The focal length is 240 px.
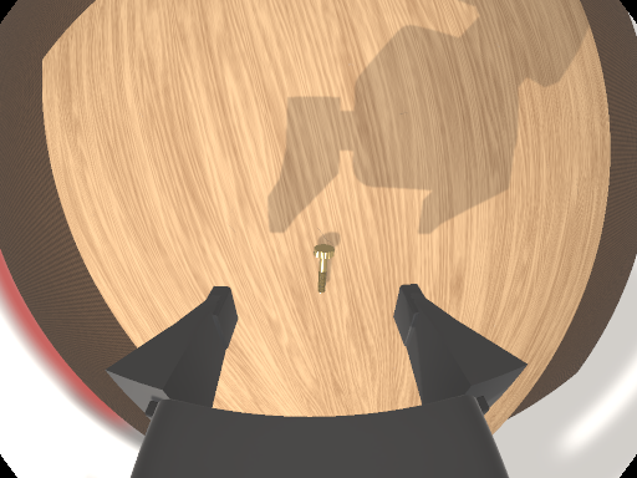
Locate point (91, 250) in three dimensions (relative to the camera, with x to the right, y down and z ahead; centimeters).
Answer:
(-20.5, 1.1, 14.7)

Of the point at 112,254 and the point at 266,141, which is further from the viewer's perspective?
the point at 112,254

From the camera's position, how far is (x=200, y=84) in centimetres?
10.5

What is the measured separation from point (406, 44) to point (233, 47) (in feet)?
0.32

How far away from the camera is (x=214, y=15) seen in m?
0.09

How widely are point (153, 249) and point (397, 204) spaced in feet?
0.56

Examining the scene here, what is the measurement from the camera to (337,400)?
216 millimetres

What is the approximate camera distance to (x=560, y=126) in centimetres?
10.5

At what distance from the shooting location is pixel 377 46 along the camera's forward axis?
0.323ft

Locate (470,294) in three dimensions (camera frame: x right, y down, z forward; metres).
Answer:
(0.122, 0.044, 0.162)

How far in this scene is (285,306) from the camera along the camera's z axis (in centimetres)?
16.3

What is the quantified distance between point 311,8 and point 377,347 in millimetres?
243

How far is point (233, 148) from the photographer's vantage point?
12.1 cm

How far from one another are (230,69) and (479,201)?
0.17m

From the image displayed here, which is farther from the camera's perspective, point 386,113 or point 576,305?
point 576,305

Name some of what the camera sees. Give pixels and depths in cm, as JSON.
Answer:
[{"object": "bolt", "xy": [322, 254], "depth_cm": 13.3}]

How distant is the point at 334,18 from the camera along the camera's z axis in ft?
0.30
